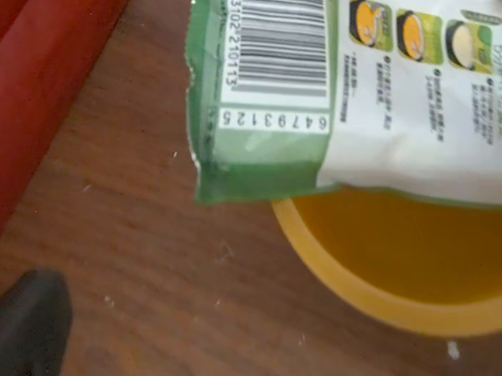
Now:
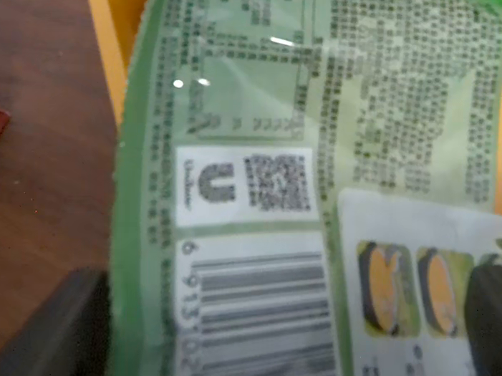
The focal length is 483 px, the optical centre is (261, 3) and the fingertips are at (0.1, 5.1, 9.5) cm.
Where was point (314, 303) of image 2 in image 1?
[313, 14]
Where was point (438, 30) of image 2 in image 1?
out of view
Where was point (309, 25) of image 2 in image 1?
out of view
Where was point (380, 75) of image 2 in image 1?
out of view
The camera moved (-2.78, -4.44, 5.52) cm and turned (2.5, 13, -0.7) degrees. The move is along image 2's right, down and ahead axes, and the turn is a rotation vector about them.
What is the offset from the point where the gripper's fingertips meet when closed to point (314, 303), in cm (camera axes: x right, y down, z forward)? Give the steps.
Match in image 1: (313, 14)
Lens distortion: small
Without the rotation = (313, 14) rotated by (-2.5, -13, 0.7) degrees = (203, 35)
Shift in y = 35 - 303 = -268 px
Pixels from centre = 35 - 3 = 32 px
Depth = (focal length * move down - pixels from centre * move ahead) / shift = (483 * (-4.44) - 32 * 5.52) / (-268) = (-2144.52 - 176.64) / (-268) = -2321.16 / (-268) = 8.7 cm
Right of the camera ~ 0.9 cm
Down from the camera ~ 5.0 cm
Offset = (right, down, depth) - fingertips = (0.9, 5.0, 8.7) - (0.1, 5.1, 9.5) = (0.8, -0.1, -0.8) cm
If I closed now, would that point be between the fingertips? yes
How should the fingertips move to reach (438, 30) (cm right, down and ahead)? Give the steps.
Match in image 1: out of view, so can't triangulate
Estimated depth ~ 11.7 cm
Right of the camera = (x - centre x) * depth / focal length = (438 - 261) * 11.7 / 483 = 4.3 cm
Down from the camera = (y - centre y) * depth / focal length = (30 - 3) * 11.7 / 483 = 0.7 cm
Offset = (right, down, depth) - fingertips = (4.3, 0.7, 11.7) - (0.1, 5.1, 9.5) = (4.2, -4.4, 2.2) cm
If I closed now, would that point be between the fingertips? no
